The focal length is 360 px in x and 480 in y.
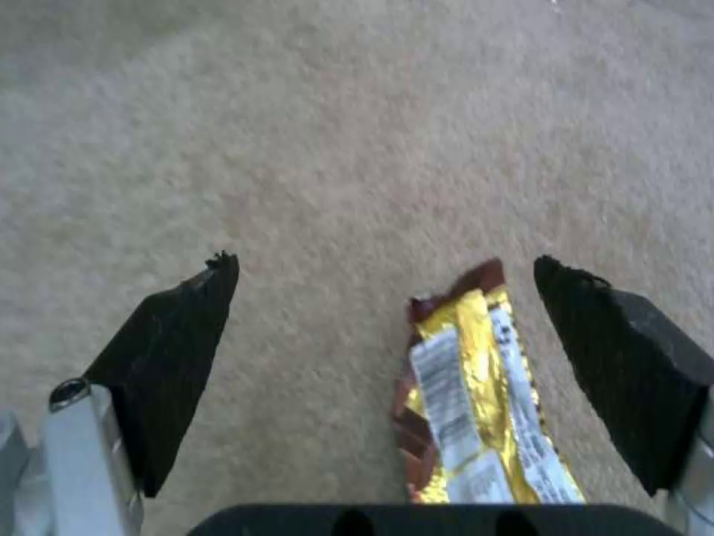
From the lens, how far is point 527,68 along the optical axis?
34.5 cm

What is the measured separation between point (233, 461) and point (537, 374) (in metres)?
0.150

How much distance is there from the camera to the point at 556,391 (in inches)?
7.27

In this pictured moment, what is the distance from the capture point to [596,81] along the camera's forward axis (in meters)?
0.353

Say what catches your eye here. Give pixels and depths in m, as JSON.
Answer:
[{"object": "carpet", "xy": [334, 149], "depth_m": 0.249}, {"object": "foil wrapper", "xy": [476, 395], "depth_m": 0.155}]

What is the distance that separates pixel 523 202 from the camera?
0.825 feet

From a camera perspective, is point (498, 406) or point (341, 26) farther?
point (341, 26)

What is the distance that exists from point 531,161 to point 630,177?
82mm

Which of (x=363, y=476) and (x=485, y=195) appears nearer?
(x=363, y=476)

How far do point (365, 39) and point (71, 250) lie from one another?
0.256 metres

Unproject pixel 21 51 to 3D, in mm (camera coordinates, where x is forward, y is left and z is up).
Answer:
(250, 231, 112)

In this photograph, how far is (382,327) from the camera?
0.188 m

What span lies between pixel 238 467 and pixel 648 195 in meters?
0.316

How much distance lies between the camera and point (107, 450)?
0.199 feet

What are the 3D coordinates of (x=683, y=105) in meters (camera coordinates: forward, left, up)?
(0.353, -0.315, 0.119)

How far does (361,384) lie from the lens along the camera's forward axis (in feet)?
0.564

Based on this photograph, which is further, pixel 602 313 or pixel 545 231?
pixel 545 231

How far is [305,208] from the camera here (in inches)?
8.64
